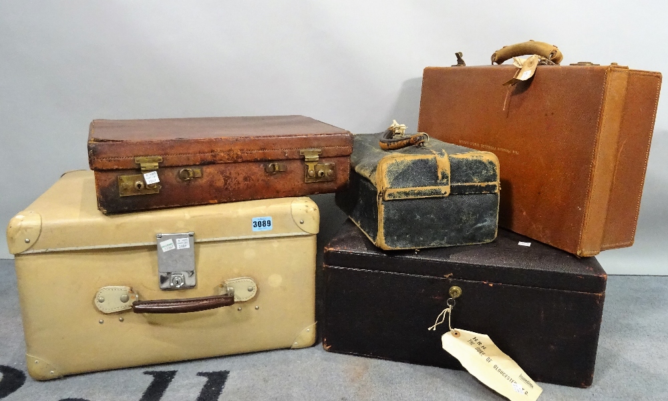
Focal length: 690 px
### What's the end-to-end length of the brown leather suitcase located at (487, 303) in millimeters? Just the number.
402

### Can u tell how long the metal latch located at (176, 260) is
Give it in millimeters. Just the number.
79

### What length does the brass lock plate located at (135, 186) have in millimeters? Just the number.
59

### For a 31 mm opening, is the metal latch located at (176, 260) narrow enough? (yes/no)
no

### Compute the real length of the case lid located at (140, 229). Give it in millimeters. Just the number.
445

